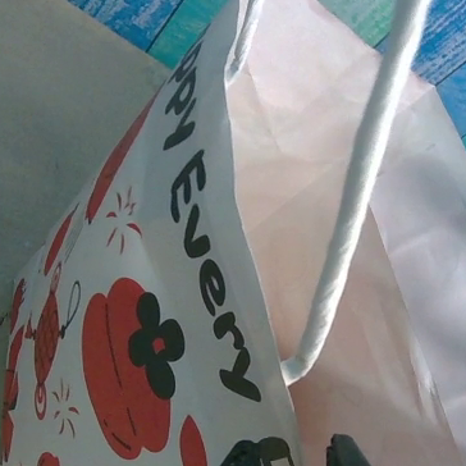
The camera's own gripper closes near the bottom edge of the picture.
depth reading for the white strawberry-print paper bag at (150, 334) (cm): 14.6
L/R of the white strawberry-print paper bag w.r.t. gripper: left
